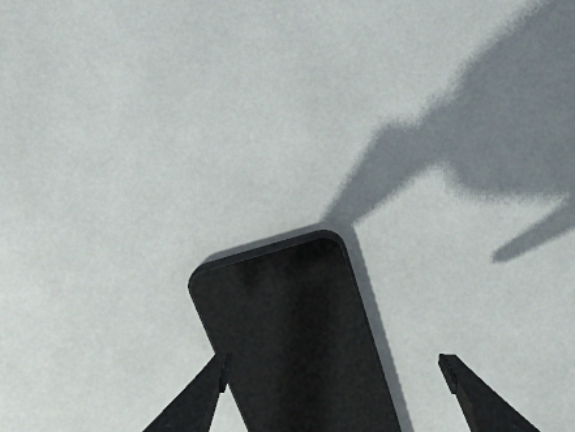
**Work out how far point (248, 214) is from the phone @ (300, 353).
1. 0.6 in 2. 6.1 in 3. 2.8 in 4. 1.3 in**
3

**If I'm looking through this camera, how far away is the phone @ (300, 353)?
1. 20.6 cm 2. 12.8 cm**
1

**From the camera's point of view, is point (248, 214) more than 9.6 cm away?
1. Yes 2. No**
1

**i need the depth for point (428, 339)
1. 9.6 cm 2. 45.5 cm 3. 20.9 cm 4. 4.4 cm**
3

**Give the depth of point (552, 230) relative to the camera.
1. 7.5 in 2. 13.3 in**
1

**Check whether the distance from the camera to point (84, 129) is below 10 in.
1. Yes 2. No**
1

